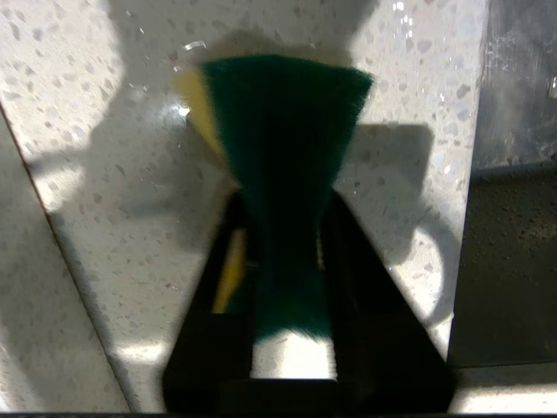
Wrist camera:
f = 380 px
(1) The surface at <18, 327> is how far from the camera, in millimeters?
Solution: About 130 mm
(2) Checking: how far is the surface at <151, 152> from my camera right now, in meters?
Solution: About 0.140 m
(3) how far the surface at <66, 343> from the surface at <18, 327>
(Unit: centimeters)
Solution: About 2.9 cm
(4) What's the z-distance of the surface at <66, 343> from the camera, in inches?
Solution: About 6.1 in
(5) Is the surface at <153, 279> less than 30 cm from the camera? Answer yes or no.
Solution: Yes
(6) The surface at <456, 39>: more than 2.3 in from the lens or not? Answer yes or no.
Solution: Yes
